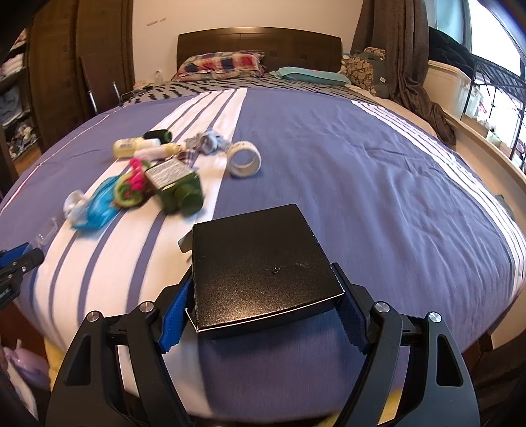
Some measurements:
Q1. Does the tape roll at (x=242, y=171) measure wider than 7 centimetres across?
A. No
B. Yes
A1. A

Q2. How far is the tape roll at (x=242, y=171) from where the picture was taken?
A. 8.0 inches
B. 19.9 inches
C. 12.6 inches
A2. A

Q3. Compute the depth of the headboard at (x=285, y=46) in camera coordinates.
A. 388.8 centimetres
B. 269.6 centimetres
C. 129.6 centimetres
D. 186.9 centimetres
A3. C

